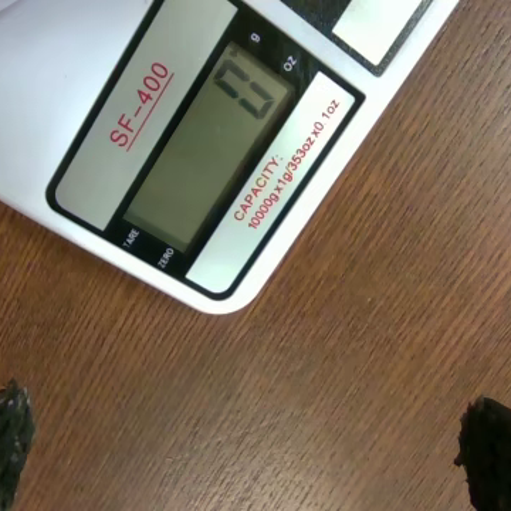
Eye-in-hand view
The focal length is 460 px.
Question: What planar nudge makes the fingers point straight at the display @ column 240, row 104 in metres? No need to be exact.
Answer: 0.00 m left, 0.06 m up.

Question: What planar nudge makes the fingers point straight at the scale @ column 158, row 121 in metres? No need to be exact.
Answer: 0.02 m left, 0.05 m up.

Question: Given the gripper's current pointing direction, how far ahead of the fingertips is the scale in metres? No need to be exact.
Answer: 0.05 m.

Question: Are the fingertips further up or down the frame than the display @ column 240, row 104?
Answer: Down.

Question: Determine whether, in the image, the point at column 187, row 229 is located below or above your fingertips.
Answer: Above.

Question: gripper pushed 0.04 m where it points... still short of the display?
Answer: Yes.

